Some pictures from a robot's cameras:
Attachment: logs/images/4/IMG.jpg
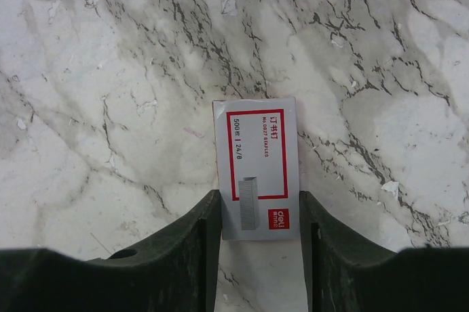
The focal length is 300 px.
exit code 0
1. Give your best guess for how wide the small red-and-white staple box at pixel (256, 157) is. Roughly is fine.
4 cm.
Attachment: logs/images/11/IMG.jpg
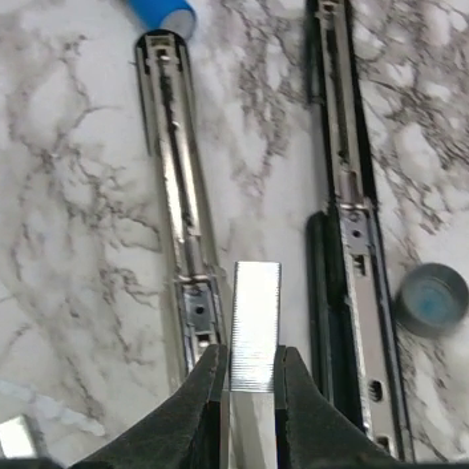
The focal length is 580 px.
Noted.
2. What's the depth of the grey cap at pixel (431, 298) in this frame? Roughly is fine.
26 cm.
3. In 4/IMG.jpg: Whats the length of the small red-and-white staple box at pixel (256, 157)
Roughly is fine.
7 cm.
